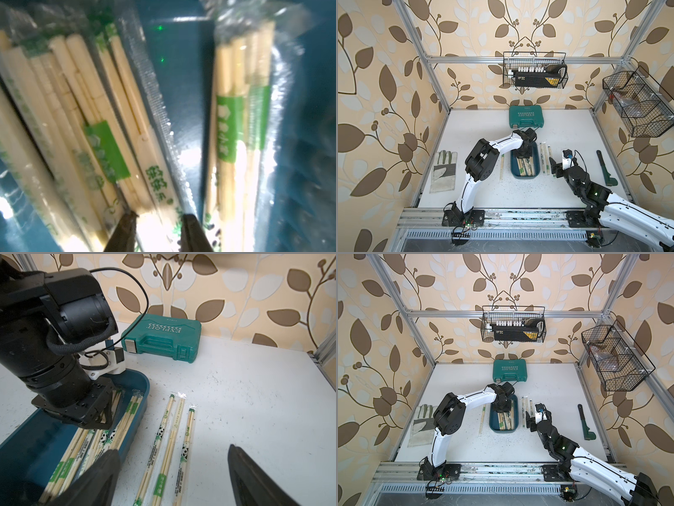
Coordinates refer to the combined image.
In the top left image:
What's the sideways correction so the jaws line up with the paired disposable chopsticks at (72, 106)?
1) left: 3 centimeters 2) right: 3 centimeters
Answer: 1
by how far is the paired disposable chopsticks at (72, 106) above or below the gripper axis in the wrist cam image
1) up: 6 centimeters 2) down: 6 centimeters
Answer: 1
